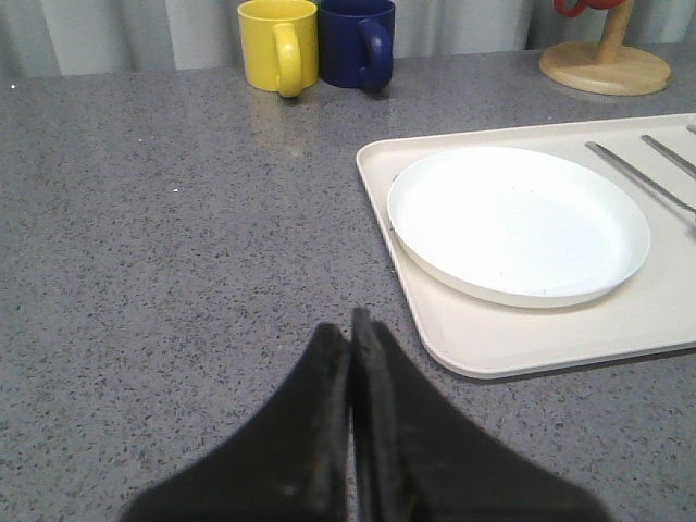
I'm trying to tell which is farther from the camera, the point at (x=45, y=317) or the point at (x=162, y=146).
Answer: the point at (x=162, y=146)
How far is the point at (x=378, y=249) from me, looking through this camera?
Answer: approximately 39.0 centimeters
The point at (x=456, y=158) — depth?
Answer: approximately 46.8 centimeters
From the camera's point of view, which is nearer: the point at (x=266, y=348) or the point at (x=578, y=468)?
Answer: the point at (x=578, y=468)
Depth to the point at (x=570, y=462), please.
Answer: approximately 26.3 centimeters
Between the point at (x=570, y=462) and the point at (x=45, y=317), what's the distance?
Answer: approximately 31.4 centimeters
